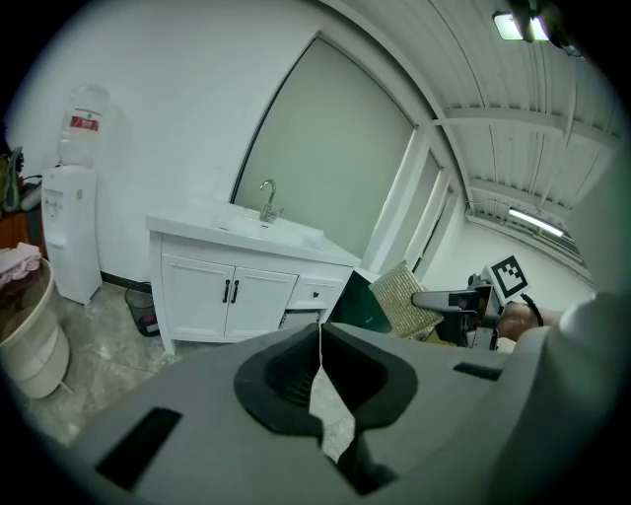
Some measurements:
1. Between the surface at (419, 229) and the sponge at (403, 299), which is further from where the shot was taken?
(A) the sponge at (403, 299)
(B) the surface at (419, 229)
B
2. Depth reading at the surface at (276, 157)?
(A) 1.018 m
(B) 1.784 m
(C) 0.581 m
A
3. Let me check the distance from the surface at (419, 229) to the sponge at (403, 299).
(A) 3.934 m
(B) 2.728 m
B
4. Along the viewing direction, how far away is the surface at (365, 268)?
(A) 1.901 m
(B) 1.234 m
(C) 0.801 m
A
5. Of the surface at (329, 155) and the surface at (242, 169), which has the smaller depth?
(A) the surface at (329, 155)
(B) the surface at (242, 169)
B
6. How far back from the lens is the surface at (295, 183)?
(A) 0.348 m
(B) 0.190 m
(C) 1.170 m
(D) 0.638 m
C
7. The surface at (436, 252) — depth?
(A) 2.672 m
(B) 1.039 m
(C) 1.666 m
A
